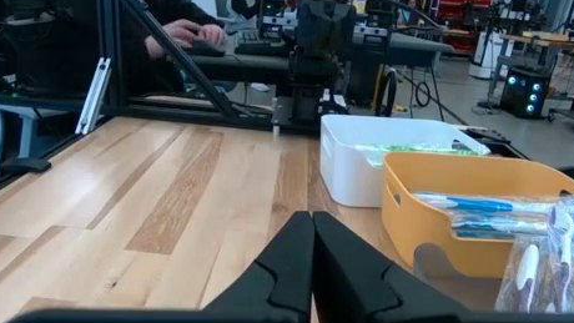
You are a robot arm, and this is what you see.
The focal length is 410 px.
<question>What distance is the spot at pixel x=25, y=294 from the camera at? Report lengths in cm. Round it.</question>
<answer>It's roughly 32 centimeters from the lens.</answer>
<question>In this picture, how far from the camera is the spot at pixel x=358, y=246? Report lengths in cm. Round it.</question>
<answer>Somewhere near 8 centimeters.</answer>
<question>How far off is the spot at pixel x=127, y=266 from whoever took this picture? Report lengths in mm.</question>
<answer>Maybe 363 millimeters.</answer>
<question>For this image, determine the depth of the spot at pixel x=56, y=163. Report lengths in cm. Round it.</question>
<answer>The camera is 54 centimeters from the spot at pixel x=56, y=163.</answer>
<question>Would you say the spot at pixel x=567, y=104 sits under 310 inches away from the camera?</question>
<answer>Yep</answer>
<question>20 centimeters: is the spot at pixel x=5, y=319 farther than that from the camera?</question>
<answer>Yep</answer>
